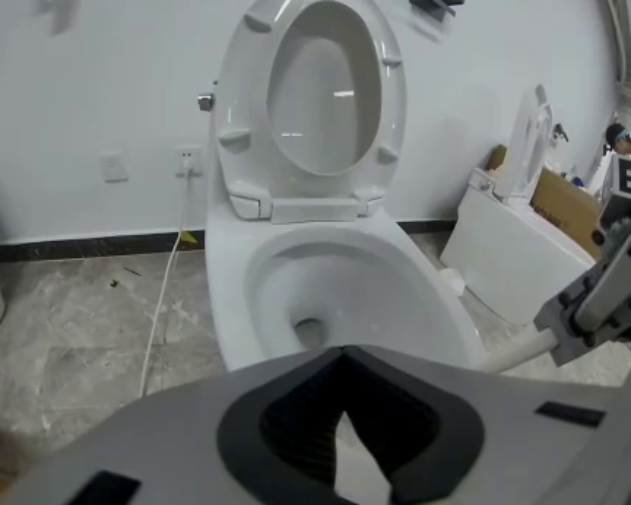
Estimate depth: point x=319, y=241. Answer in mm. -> 428 mm, roughly.
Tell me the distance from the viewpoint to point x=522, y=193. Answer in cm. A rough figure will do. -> Point x=522, y=193 sits about 75 cm away.
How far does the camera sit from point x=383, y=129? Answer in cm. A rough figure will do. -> 37 cm.
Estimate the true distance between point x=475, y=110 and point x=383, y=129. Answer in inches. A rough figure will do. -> About 35 in, straight-line.
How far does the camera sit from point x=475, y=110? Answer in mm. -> It's about 782 mm away.
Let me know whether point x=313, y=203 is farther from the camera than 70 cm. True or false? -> false
